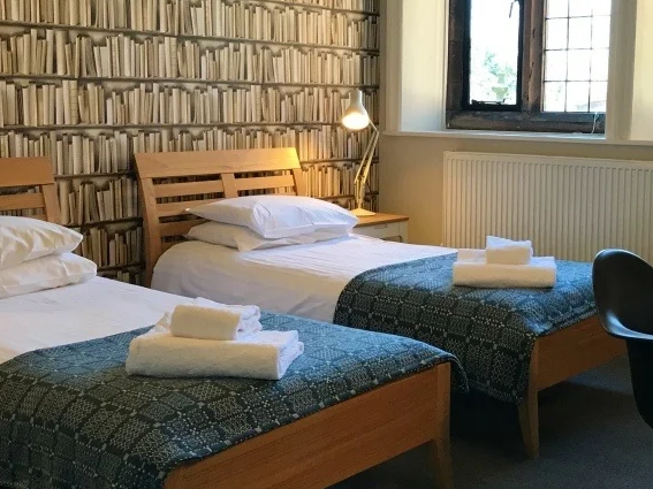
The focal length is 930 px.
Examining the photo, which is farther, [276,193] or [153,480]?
[276,193]

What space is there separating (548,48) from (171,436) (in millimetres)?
3915

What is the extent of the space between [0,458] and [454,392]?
6.17 feet

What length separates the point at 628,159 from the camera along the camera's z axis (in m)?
4.71

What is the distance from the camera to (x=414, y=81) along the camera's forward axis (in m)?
5.65

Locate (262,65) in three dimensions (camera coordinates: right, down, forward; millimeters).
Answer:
(-349, -979, 5056)

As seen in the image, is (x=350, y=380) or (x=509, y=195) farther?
(x=509, y=195)

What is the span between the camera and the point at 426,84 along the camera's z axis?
5741mm

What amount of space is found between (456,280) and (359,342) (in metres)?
0.84

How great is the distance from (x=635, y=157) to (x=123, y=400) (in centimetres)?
328

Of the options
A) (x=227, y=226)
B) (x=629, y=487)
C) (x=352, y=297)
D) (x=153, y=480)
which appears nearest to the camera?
(x=153, y=480)

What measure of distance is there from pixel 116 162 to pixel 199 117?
54cm

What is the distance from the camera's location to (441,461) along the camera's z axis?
9.40 feet

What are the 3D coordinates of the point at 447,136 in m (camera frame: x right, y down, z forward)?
(0.72, -0.64, 5.44)

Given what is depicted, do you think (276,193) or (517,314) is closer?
(517,314)

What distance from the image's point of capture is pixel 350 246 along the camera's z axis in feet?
14.7

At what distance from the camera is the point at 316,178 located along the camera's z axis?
5.46m

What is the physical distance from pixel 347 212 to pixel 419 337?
4.95 ft

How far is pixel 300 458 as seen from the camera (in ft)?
8.00

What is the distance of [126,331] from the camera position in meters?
3.00

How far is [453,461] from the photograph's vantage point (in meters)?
3.22

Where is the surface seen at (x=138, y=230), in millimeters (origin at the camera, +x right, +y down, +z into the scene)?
(-913, -70, 4624)

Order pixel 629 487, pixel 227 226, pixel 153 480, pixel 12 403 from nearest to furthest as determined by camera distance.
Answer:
1. pixel 153 480
2. pixel 12 403
3. pixel 629 487
4. pixel 227 226
